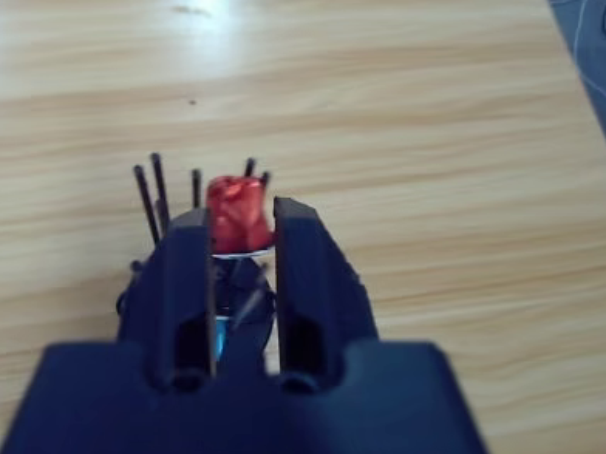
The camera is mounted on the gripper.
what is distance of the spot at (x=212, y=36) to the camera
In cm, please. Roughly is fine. around 42 centimetres
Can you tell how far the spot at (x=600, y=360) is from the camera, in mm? around 394 millimetres
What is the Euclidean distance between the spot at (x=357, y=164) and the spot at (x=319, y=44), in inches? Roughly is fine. around 5 inches
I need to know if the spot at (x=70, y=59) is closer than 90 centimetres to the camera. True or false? true
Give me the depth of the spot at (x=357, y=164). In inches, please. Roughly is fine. around 16 inches
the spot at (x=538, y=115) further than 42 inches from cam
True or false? false
